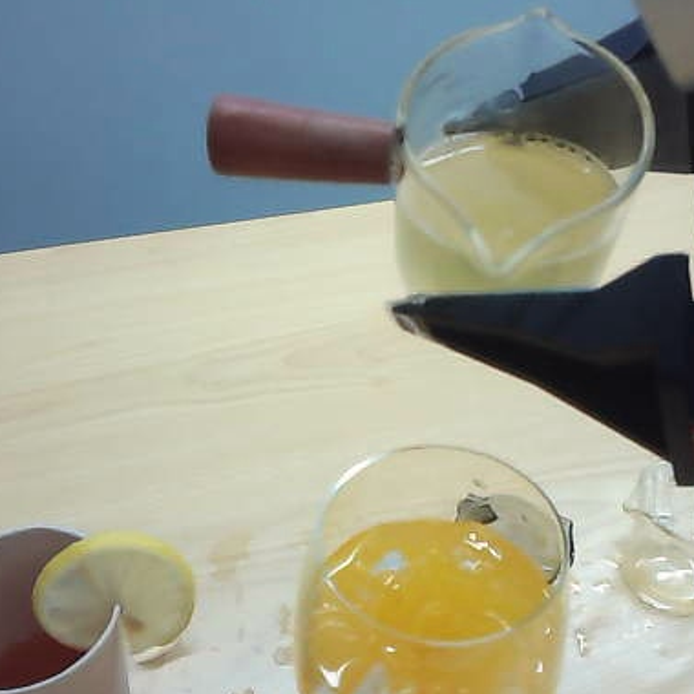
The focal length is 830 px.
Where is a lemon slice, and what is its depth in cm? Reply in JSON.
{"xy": [117, 590], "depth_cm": 31.3}
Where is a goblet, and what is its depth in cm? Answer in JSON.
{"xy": [433, 610], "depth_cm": 23.4}
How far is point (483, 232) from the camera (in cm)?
19.8
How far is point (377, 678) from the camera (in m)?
0.22
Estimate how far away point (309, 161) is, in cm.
20.4
